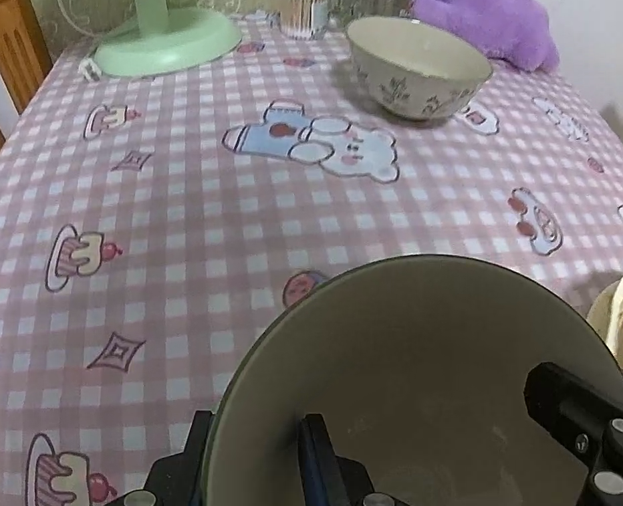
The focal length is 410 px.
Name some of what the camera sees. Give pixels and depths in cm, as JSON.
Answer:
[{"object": "cotton-swab tub", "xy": [304, 5], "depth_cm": 41.2}, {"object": "purple plush", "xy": [486, 11], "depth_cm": 43.5}, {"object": "plain grey-green bowl", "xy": [420, 372], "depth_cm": 13.3}, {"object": "floral bowl", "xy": [420, 75], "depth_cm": 27.5}, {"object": "pink checked table", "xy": [186, 225], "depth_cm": 25.6}]

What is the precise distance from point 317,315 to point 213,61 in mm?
381

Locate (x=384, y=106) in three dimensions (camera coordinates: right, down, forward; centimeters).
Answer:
(6.9, -13.7, 36.2)

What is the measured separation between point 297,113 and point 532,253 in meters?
0.218

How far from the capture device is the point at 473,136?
351 mm

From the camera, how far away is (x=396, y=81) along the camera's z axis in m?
0.289

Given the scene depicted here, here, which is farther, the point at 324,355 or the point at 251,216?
the point at 251,216

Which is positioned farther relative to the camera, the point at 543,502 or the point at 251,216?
the point at 251,216

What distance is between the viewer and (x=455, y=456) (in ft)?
0.426

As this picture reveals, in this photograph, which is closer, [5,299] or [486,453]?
[486,453]

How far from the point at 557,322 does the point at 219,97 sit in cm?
33.0

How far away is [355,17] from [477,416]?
1.499 feet

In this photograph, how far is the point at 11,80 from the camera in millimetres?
449

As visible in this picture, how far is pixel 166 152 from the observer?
0.982ft

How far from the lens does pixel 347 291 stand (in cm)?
11.5

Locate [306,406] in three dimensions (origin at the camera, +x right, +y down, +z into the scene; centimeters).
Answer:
(-0.1, 4.5, 11.5)

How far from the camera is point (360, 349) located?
124 mm

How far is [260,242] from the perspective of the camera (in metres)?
0.252
